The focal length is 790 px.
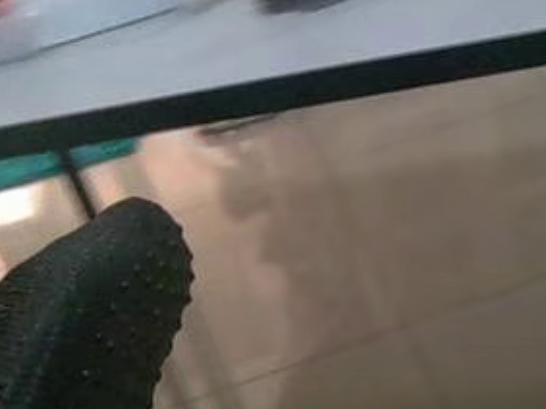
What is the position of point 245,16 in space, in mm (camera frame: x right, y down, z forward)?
(-14, -102, 430)

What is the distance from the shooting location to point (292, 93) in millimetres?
365

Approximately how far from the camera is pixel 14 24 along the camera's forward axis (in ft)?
1.485

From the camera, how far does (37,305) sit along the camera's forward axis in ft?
0.247

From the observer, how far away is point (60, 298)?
0.076 meters

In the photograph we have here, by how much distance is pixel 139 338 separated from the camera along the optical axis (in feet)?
0.293

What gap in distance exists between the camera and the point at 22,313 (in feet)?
0.247

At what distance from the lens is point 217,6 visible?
45.1 cm

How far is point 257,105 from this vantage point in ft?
1.214

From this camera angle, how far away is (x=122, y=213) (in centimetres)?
10.5
